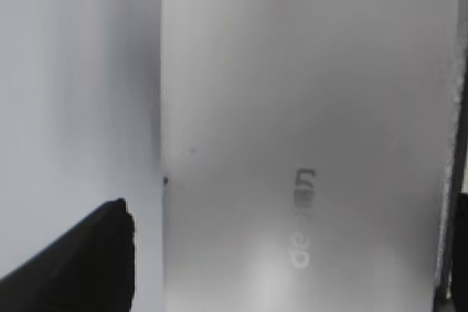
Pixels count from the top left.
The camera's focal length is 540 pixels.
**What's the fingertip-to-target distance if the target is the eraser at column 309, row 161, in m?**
0.017 metres

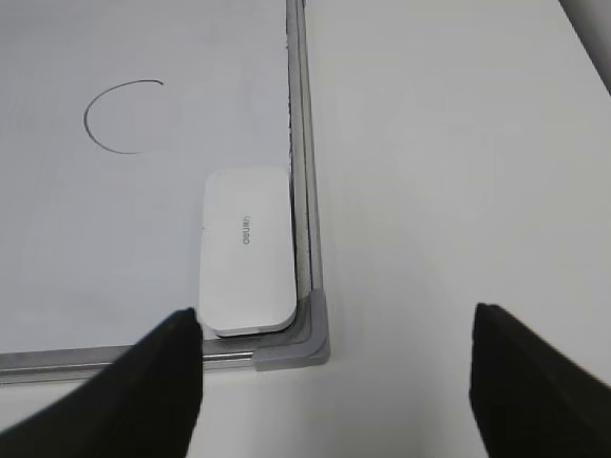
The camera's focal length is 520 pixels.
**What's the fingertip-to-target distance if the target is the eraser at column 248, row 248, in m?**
0.226 metres

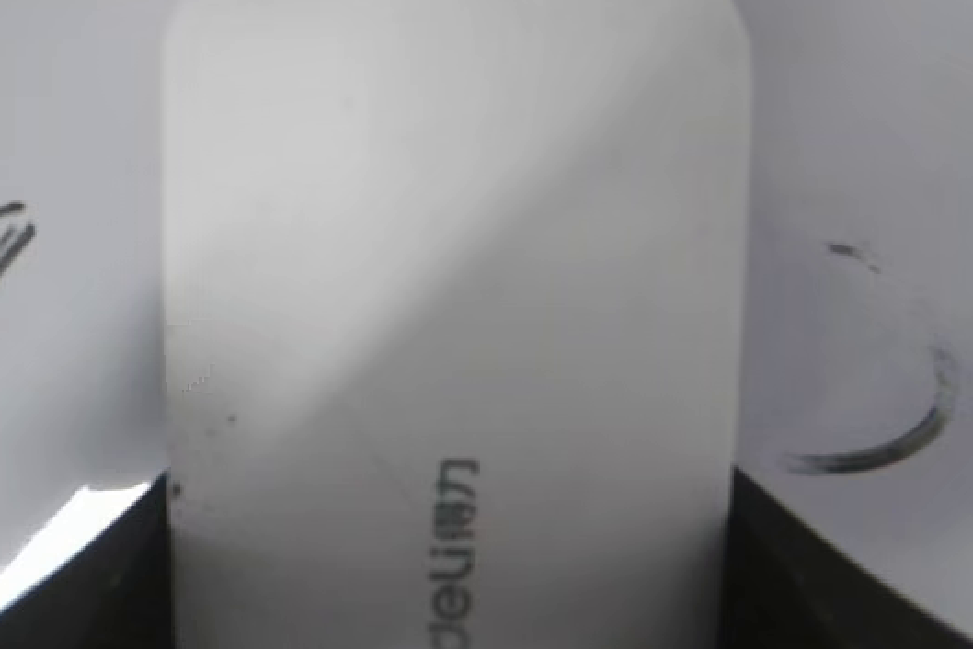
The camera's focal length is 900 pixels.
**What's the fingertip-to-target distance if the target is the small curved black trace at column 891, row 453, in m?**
0.074 metres

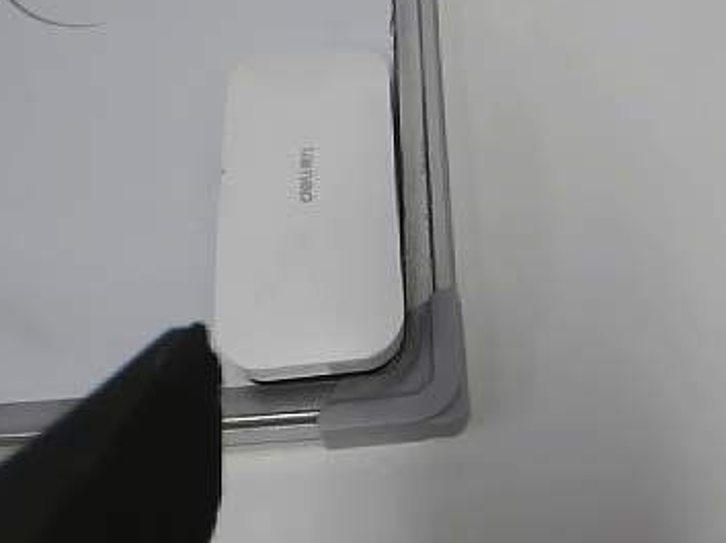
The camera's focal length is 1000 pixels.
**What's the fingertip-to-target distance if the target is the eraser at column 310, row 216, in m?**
0.224 metres

